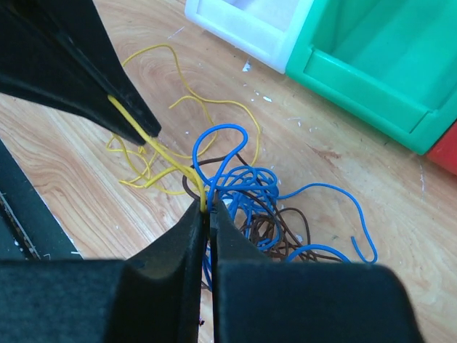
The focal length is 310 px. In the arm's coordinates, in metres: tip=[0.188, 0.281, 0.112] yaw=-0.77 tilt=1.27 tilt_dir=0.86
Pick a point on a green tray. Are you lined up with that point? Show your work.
Green tray: pixel (399, 55)
Spot straight below the gripper: (239, 243)
Offset right in the image ≈ 0.145 m
Offset up in the image ≈ 0.158 m
Image right, in the arm's axes = (cos(yaw), sin(yaw)) = (cos(-0.77), sin(-0.77)) = (0.718, -0.696)
Image up, in the arm's axes = (-sin(yaw), cos(yaw)) = (0.696, 0.718)
Move = offset right * image right + offset up * image up = 0.145 * (0.718, -0.696) + 0.158 * (0.696, 0.718) = (0.214, 0.013) m
Goal = tip + move = (0.188, 0.281) + (0.214, 0.013) = (0.402, 0.294) m
Length of the move = sqrt(0.214^2 + 0.013^2) = 0.214 m
Lined up (within 0.02 m)? 0.214 >= 0.02, so no
